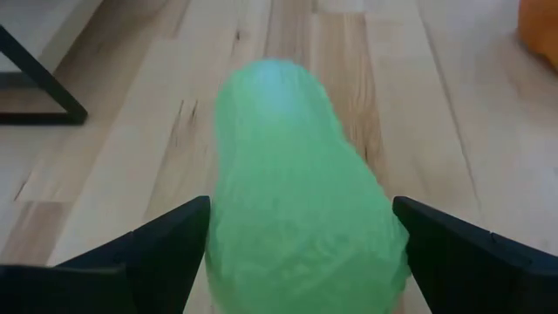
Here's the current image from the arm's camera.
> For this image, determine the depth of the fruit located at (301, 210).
8.6 centimetres
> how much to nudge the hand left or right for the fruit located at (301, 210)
left 0.4 centimetres
